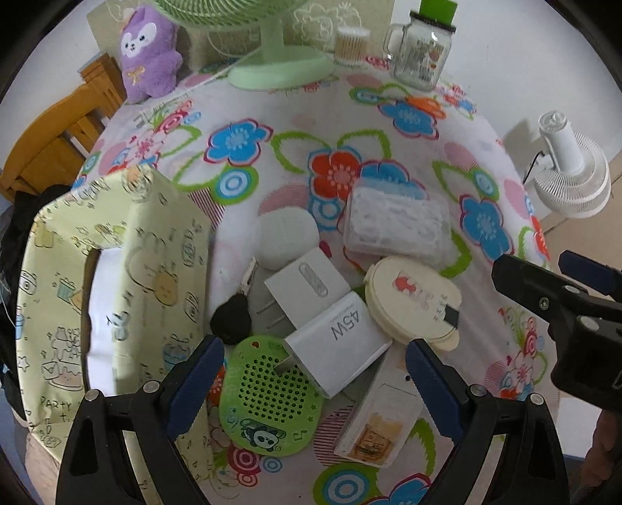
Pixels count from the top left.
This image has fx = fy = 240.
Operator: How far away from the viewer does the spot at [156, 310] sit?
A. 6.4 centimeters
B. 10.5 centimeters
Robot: B.
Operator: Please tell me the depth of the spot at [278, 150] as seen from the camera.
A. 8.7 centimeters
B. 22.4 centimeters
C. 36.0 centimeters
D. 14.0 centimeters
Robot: B.
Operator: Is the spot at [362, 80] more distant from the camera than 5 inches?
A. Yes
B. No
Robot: A.
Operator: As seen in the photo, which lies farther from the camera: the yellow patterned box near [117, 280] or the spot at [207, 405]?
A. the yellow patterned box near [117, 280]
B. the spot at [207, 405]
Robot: B.
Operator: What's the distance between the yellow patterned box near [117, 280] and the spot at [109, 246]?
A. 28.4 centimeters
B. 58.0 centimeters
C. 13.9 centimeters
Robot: C.
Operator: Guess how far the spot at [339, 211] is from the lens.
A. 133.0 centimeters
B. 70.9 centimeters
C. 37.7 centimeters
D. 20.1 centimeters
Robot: D.
